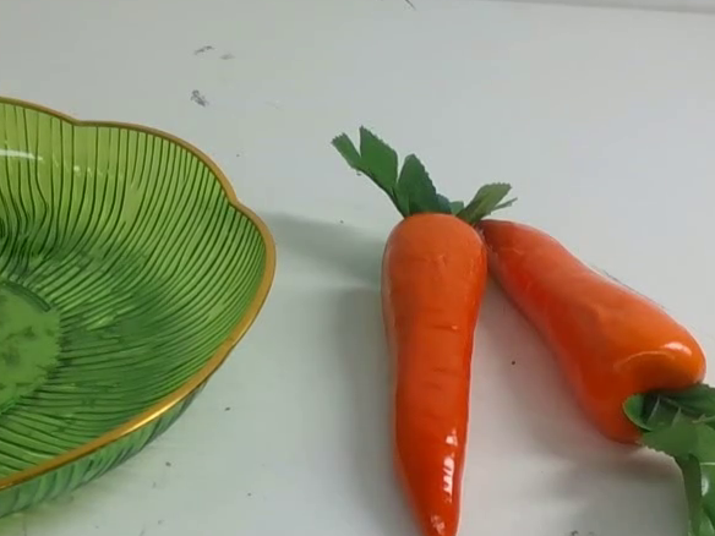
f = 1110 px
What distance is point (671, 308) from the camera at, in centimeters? Looks like 44.9 centimeters.
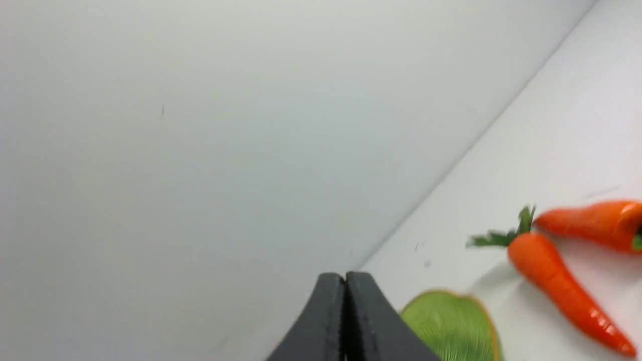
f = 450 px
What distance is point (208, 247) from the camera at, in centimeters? Looks like 53.2 centimeters.
